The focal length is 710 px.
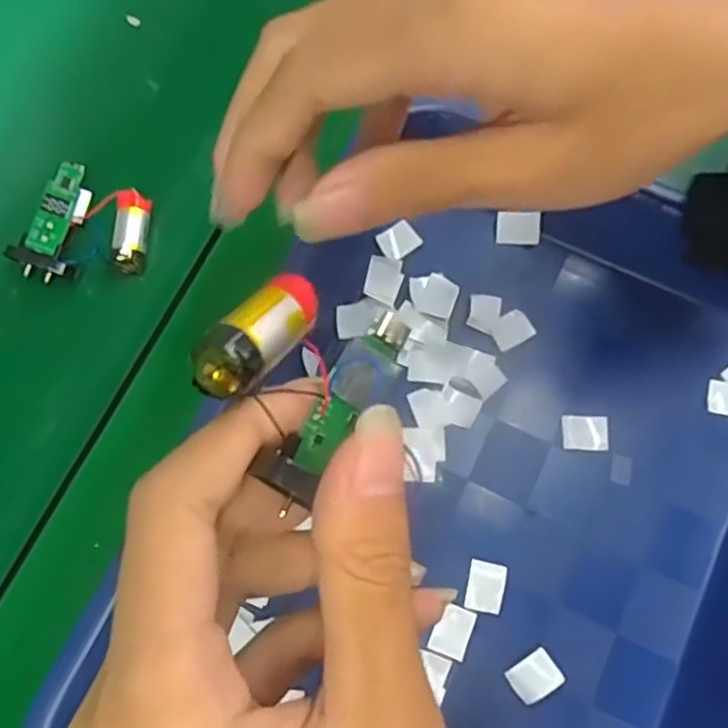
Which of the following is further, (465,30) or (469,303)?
(469,303)

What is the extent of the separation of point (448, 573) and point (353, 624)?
6.81 inches

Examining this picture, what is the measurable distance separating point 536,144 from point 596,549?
0.20m

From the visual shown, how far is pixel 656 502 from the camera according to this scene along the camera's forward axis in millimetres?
312

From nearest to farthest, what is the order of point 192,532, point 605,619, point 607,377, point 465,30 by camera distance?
point 192,532, point 465,30, point 605,619, point 607,377

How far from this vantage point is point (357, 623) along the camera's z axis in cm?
13.7

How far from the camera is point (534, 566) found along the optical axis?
11.91 inches

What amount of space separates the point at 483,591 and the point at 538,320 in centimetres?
12.5

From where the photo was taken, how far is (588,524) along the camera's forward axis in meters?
0.31

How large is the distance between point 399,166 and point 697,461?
217 mm

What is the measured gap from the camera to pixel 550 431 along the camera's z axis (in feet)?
1.04

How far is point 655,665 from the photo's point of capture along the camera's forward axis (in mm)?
294

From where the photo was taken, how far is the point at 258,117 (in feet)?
0.61

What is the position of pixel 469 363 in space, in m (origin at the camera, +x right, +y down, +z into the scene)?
(0.048, 0.000, 0.326)

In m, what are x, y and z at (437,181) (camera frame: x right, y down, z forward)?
(0.019, -0.047, 0.183)

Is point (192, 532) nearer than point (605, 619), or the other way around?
point (192, 532)

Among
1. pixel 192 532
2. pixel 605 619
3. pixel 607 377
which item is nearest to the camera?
pixel 192 532

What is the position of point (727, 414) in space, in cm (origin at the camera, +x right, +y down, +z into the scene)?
(16.5, 2.3, 32.2)

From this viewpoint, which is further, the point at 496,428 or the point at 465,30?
the point at 496,428

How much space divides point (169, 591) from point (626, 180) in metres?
0.15

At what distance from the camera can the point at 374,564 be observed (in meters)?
0.14

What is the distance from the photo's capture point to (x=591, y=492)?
0.31m
